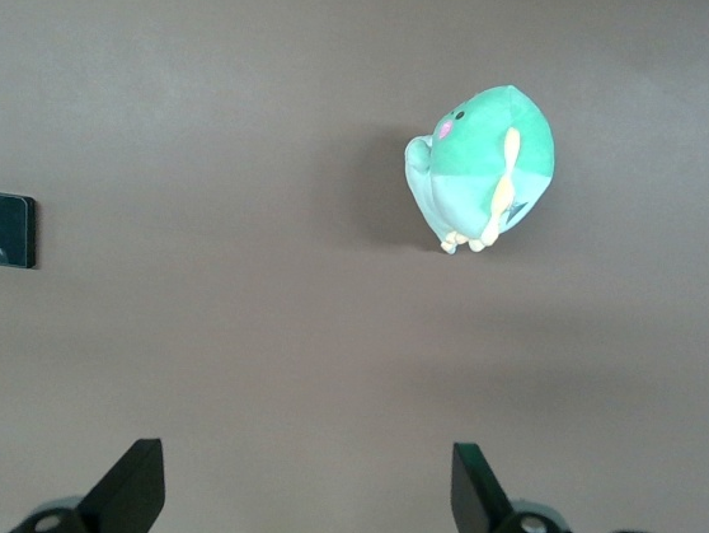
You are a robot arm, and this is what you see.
From the viewpoint of this photo, the point at <541, 138> is 39.9 centimetres away.
From the viewpoint of this photo, the point at <534, 318> is 60.0 centimetres away.
From the viewpoint of this photo, the point at <535, 218> is 58.0 centimetres away.
From the viewpoint of this photo, the point at <539, 363> is 60.9 centimetres away.
From the viewpoint of this photo, the point at <250, 436> is 62.3 centimetres away.
From the viewpoint of this photo, the point at <637, 252> is 58.7 centimetres away.
Straight-line distance, the point at <137, 270> to the point at <539, 363>: 50.4 centimetres.
